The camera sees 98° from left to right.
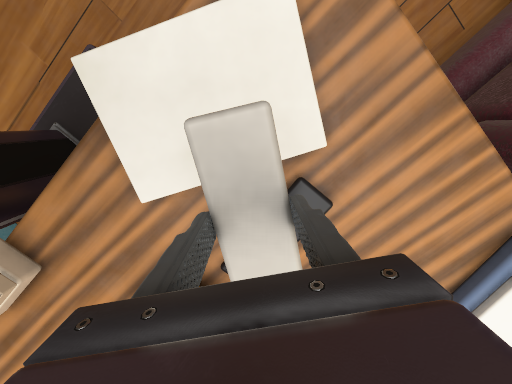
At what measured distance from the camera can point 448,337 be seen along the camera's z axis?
0.043 m

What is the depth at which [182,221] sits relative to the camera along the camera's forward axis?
13.86 inches

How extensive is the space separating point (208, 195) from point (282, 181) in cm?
5.8

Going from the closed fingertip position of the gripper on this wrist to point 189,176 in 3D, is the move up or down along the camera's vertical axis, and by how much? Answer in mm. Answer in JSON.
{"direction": "up", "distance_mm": 42}

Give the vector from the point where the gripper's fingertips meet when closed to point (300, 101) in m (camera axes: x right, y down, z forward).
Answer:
(0.060, -0.137, 0.102)

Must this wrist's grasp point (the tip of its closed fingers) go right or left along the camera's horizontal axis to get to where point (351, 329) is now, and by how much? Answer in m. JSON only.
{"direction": "right", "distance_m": 0.024}

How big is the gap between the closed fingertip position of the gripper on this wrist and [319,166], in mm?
181

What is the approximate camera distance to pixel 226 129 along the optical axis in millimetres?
157

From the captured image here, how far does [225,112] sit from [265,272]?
133 millimetres

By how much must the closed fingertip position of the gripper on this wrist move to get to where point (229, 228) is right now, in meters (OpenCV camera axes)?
(-0.018, 0.009, -0.006)

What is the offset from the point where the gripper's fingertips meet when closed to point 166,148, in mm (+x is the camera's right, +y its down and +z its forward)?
(-119, -80, 119)

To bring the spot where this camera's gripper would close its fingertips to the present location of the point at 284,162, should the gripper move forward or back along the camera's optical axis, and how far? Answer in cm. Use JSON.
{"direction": "forward", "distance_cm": 14.0}

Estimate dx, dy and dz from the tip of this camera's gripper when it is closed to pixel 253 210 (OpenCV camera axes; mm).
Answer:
(1, -6, -10)

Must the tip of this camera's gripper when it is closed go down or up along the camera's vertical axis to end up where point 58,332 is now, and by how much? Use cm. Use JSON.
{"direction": "down", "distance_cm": 2.1}

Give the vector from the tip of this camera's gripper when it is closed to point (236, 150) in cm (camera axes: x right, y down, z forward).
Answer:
(-1.1, -5.1, -2.3)

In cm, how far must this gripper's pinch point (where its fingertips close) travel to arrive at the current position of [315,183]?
17.8

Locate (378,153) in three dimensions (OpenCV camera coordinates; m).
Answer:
(0.176, -0.055, 0.320)

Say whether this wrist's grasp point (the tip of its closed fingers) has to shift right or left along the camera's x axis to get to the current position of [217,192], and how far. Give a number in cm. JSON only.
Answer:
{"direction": "left", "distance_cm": 2.6}

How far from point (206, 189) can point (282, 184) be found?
2.29 inches

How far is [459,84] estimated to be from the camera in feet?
2.637
